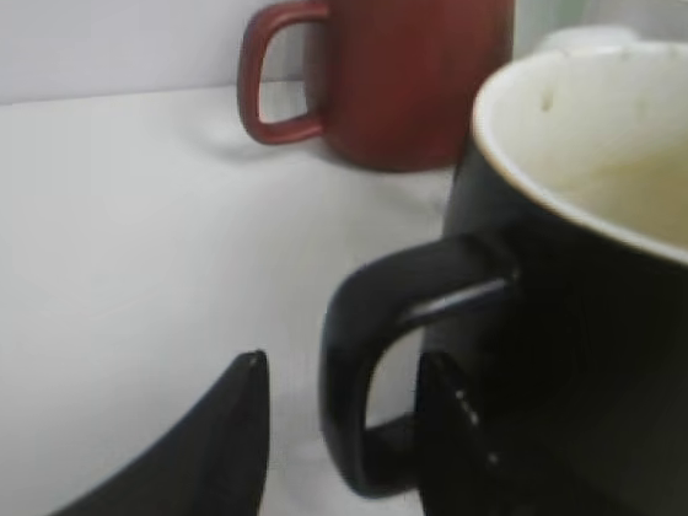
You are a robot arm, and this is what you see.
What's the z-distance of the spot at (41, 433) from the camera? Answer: The depth is 15.4 cm.
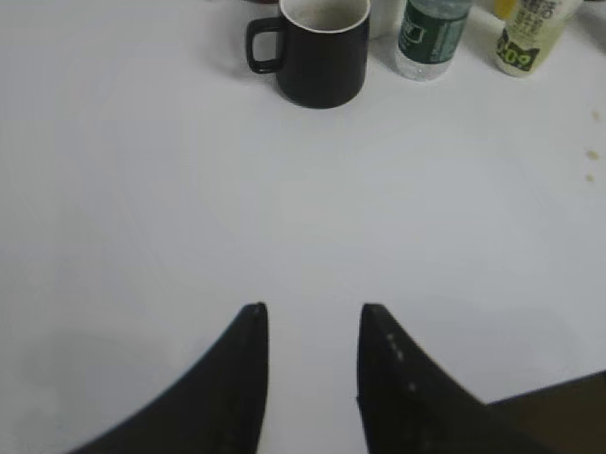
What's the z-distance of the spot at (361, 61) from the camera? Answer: The depth is 43.2 cm.
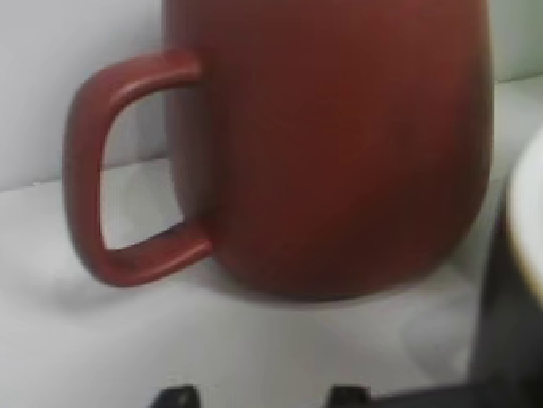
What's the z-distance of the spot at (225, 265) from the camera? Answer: The depth is 21.0 cm.
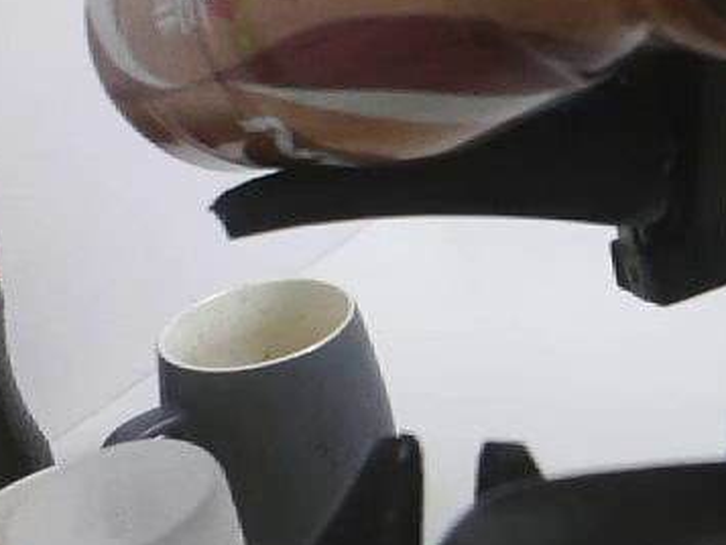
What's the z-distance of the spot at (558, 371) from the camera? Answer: The depth is 47.4 cm.
